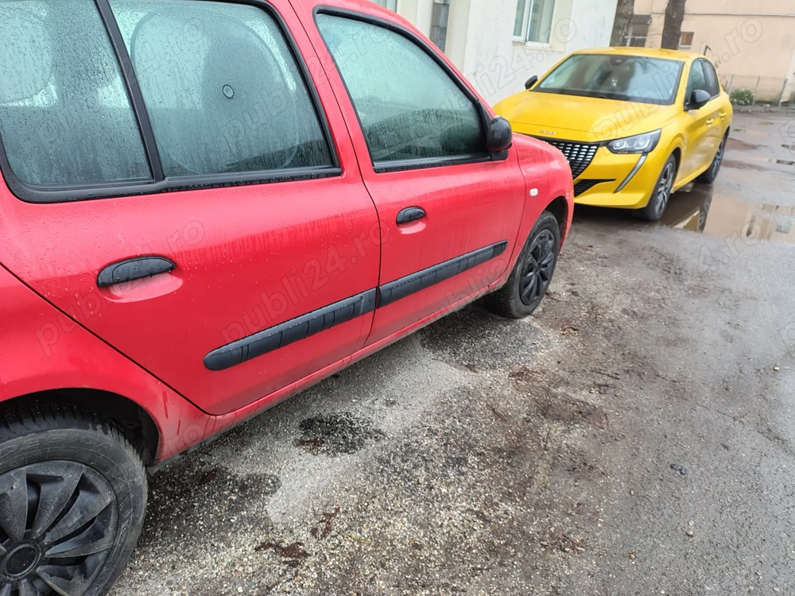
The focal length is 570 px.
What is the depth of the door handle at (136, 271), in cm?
114.4
